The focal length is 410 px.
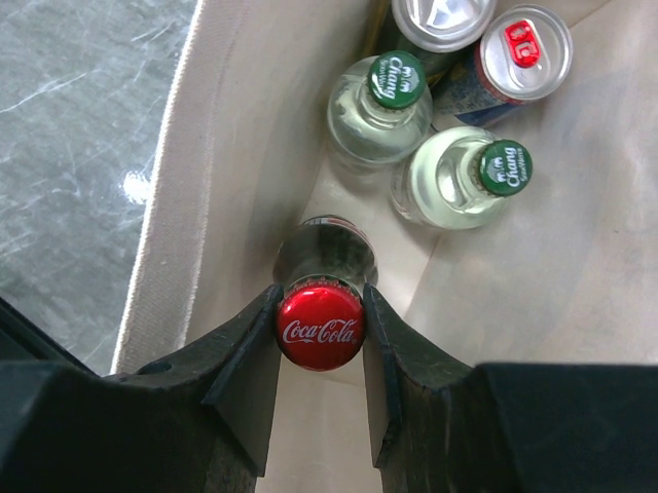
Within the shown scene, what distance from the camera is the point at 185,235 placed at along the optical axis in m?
0.116

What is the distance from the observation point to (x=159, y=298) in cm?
11.2

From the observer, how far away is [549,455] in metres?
0.029

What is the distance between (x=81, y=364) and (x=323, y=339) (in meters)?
0.369

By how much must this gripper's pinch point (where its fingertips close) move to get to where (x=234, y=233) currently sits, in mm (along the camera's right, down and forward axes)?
(-37, -23, 19)

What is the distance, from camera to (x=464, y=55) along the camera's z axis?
0.241 metres

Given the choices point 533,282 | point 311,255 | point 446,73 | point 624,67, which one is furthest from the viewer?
point 446,73

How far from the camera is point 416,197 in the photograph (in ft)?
0.831

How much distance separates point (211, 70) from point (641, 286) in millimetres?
194

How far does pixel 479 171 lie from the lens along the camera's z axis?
0.192 meters

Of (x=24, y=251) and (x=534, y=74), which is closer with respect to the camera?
(x=534, y=74)

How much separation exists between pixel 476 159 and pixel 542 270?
9.0 cm

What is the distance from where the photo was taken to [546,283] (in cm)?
23.3

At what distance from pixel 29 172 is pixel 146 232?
340mm

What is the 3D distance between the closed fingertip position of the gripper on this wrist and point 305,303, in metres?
0.032

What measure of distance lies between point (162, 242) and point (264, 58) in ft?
0.258

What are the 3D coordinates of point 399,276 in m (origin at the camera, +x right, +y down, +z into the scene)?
(0.056, 0.029, 0.365)

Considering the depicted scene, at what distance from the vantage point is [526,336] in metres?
0.232

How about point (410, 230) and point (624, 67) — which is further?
point (410, 230)

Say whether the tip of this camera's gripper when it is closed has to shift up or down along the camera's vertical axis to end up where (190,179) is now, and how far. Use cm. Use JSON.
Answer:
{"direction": "up", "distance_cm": 3.7}

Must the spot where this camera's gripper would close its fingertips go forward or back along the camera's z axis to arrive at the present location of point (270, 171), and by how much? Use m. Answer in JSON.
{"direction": "forward", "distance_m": 0.062}

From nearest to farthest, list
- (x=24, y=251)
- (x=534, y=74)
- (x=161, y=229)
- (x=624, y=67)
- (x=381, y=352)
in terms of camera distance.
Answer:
(x=381, y=352) < (x=161, y=229) < (x=624, y=67) < (x=534, y=74) < (x=24, y=251)

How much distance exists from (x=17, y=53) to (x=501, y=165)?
402 millimetres

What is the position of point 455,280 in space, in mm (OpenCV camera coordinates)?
(93, 29, 316)

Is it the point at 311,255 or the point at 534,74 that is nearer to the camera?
the point at 311,255

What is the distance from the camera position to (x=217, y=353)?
83 millimetres

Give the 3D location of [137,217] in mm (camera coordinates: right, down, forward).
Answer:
(-177, -24, 356)
